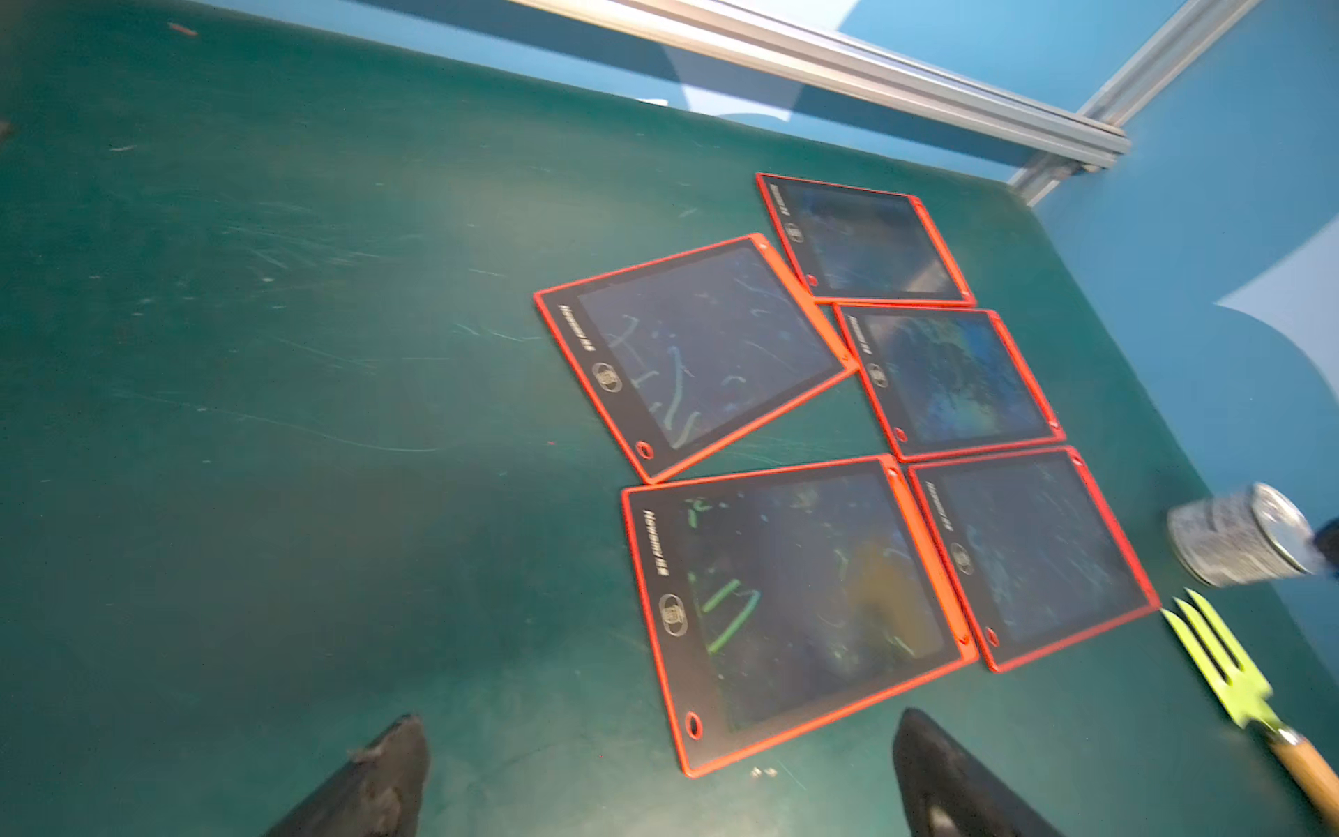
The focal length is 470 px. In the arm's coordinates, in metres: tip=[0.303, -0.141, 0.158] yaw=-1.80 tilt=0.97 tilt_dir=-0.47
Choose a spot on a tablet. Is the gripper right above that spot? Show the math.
Tablet: pixel (792, 579)
Going straight down, the gripper lands at: (560, 707)
Error right in the image ≈ 0.134 m
Error up in the image ≈ 0.063 m
Image right, in the arm's axes = (cos(yaw), sin(yaw)) = (cos(-1.80), sin(-1.80)) = (-0.227, -0.974)
Image up, in the arm's axes = (-sin(yaw), cos(yaw)) = (0.974, -0.227)
Move = error right * image right + error up * image up = 0.134 * (-0.227, -0.974) + 0.063 * (0.974, -0.227) = (0.031, -0.145) m
Goal = tip + move = (0.303, -0.141) + (0.031, -0.145) = (0.334, -0.286) m
Length of the move = sqrt(0.031^2 + (-0.145)^2) = 0.148 m
Lined up (within 0.02 m)? 0.148 >= 0.02, so no
